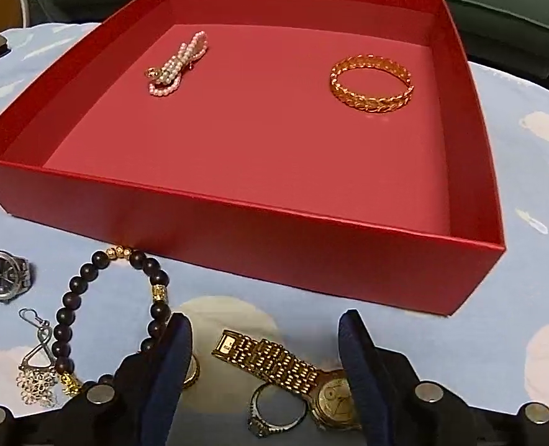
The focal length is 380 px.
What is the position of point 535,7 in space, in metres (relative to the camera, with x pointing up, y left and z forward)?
(0.425, -0.524, 0.539)

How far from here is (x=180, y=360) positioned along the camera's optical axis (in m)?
0.103

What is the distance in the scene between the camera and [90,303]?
0.508ft

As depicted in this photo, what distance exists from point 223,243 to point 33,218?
12.0cm

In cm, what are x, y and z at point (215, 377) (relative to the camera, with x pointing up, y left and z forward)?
(-5.8, 2.2, 13.4)

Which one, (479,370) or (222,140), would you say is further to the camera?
(222,140)

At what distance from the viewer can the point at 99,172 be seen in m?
0.202

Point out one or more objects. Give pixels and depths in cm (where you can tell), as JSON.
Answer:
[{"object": "red box", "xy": [231, 226], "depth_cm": 12.9}, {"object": "pearl bracelet", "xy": [177, 64]}, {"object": "gold bangle", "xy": [372, 83]}, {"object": "dark bead bracelet", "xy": [68, 309]}, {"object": "silver pendant", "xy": [38, 369], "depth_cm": 13.4}, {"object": "gold watch", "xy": [275, 361], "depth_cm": 13.4}]

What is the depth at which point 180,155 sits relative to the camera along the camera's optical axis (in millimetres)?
207

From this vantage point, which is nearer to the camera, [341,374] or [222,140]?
[341,374]

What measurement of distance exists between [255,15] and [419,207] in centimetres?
22.6

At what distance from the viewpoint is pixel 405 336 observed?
140 mm

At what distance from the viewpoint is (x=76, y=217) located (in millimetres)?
160

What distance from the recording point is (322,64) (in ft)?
0.853

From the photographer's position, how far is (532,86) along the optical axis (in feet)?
0.795

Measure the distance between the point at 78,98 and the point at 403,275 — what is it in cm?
22.9

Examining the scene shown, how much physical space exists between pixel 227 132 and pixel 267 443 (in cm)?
16.5

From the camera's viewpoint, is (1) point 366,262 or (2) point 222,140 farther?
(2) point 222,140
